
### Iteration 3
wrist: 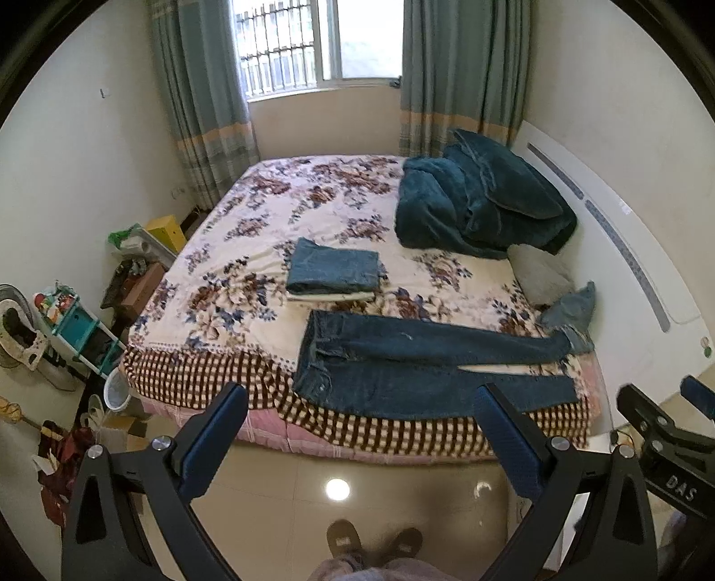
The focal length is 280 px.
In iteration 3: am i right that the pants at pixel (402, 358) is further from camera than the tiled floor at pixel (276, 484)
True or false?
False

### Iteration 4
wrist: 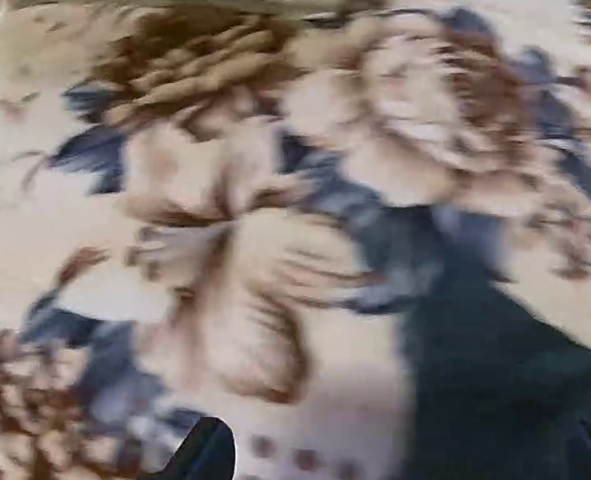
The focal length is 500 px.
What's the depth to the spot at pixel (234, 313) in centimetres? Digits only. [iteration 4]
23.4
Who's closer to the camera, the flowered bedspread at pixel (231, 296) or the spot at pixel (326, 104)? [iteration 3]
flowered bedspread at pixel (231, 296)
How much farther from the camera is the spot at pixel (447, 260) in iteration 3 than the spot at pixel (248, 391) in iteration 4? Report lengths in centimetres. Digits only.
71.4
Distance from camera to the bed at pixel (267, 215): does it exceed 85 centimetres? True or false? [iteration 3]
True
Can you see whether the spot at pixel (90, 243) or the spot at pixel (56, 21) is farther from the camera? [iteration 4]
spot at pixel (56, 21)
